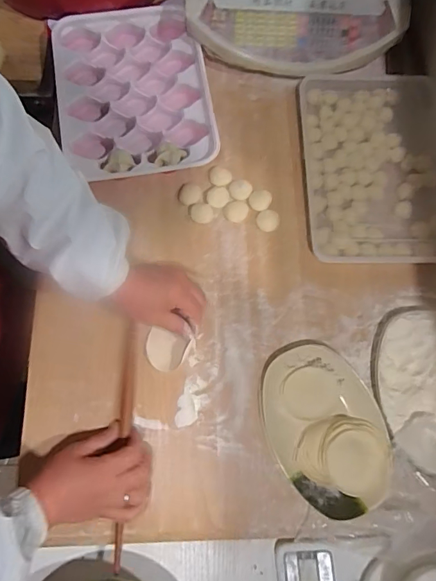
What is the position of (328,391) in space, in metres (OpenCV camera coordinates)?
(0.140, 0.126, 0.554)

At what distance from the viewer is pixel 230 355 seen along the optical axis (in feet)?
1.846

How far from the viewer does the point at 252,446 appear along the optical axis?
54.1 cm

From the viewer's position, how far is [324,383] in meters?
0.555

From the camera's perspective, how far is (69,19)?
621 mm

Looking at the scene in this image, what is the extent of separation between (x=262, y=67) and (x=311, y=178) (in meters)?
0.181

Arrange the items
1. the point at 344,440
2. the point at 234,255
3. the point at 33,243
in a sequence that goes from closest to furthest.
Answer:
1. the point at 33,243
2. the point at 344,440
3. the point at 234,255

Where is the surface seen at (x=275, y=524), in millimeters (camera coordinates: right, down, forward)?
(68, 278, 532)

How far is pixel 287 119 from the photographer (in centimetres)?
63.1

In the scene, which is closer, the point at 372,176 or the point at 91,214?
the point at 91,214

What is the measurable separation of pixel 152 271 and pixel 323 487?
1.080 feet

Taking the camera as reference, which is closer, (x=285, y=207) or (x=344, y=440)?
(x=344, y=440)

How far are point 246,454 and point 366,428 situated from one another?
151 millimetres

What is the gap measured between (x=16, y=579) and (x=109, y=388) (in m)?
0.206

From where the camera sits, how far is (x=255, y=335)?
1.873 feet

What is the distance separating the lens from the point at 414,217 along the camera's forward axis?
61.6cm

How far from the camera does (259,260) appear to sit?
591mm

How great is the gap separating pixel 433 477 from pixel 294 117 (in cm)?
51.4

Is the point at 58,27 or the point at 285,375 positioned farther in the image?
the point at 58,27

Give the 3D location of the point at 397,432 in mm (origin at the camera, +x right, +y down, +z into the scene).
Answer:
(217, 170, 532)

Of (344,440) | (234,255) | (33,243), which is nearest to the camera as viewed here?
(33,243)

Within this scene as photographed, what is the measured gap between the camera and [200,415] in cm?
54.8

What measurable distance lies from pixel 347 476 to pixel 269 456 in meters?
0.092
